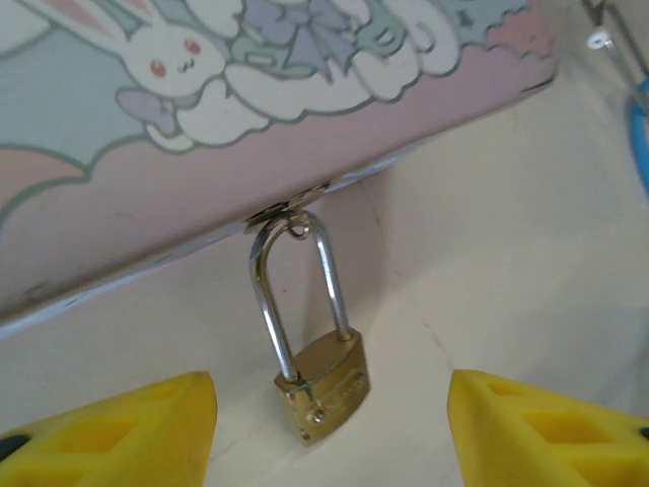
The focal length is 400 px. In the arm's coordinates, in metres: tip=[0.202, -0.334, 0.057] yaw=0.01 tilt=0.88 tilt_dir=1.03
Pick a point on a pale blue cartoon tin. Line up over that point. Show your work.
Pale blue cartoon tin: pixel (203, 132)
Spot straight below the gripper: (289, 385)
Gap right in the image ~ -0.042 m
Gap up in the image ~ 0.037 m
Image right, in the arm's axes = (cos(yaw), sin(yaw)) = (cos(0.01), sin(0.01)) = (1.000, 0.010)
Image up, in the arm's axes = (-sin(yaw), cos(yaw)) = (-0.010, 1.000)
Move = gap right * image right + gap up * image up = -0.042 * (1.000, 0.010) + 0.037 * (-0.010, 1.000) = (-0.042, 0.037) m
New position = tip + move = (0.202, -0.334) + (-0.042, 0.037) = (0.160, -0.297) m
Length of the move = sqrt((-0.042)**2 + 0.037**2) = 0.056 m
Lined up to begin with (within 0.02 m)? 0.056 >= 0.02, so no
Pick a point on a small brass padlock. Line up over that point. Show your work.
Small brass padlock: pixel (322, 391)
Spot straight below the gripper: (289, 385)
Gap right in the image ~ 0.010 m
Gap up in the image ~ -0.002 m
Image right, in the arm's axes = (cos(yaw), sin(yaw)) = (cos(0.01), sin(0.01)) = (1.000, 0.010)
Image up, in the arm's axes = (-sin(yaw), cos(yaw)) = (-0.010, 1.000)
Move = gap right * image right + gap up * image up = 0.010 * (1.000, 0.010) + (-0.002) * (-0.010, 1.000) = (0.010, -0.002) m
New position = tip + move = (0.202, -0.334) + (0.010, -0.002) = (0.212, -0.336) m
Length of the move = sqrt(0.010**2 + (-0.002)**2) = 0.010 m
Lined up to begin with (within 0.02 m)? 0.010 < 0.02, so yes
